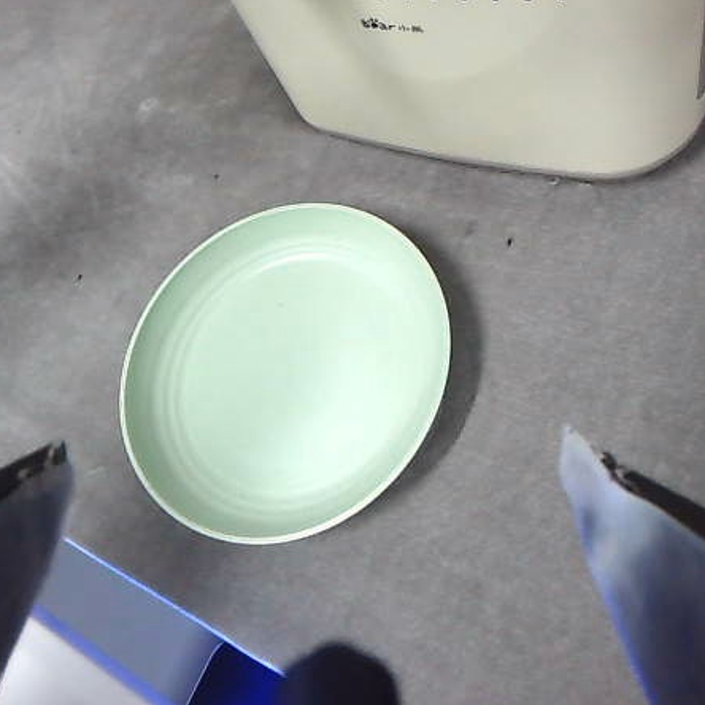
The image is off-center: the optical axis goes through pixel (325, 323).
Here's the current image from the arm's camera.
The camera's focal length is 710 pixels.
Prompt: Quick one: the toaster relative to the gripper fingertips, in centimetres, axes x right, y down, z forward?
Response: 9.9, -13.9, 17.3

